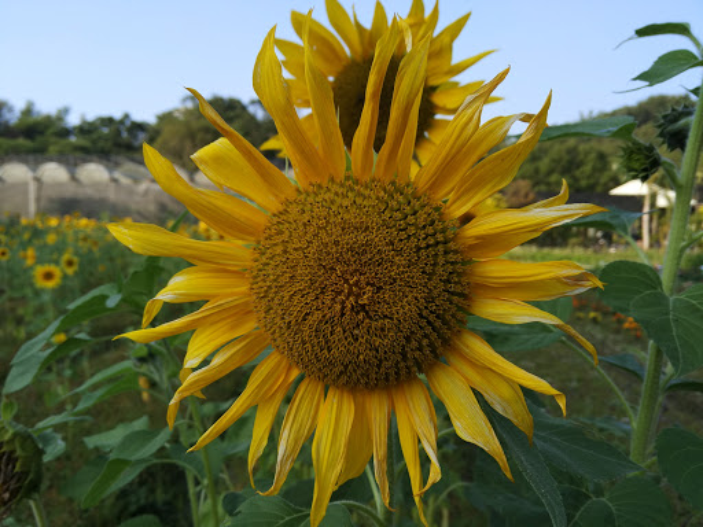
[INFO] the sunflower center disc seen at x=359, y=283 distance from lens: 35.0 cm.
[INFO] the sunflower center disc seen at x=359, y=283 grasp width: 11.4 cm.
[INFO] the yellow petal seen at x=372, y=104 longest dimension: 8.7 cm.
